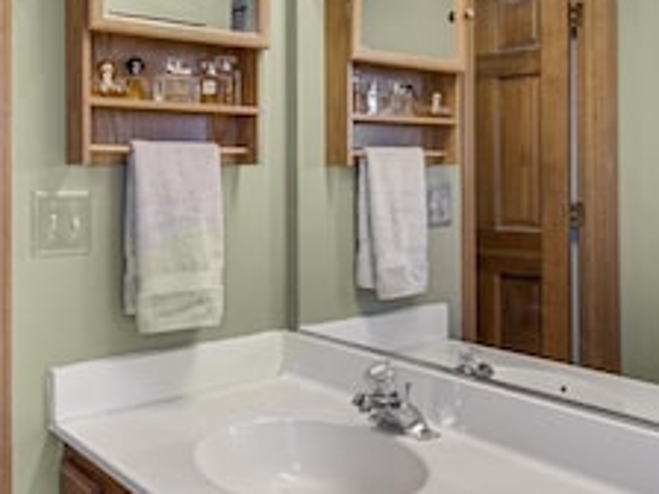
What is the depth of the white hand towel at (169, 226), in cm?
153.1
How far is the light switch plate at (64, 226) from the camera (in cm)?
152.4
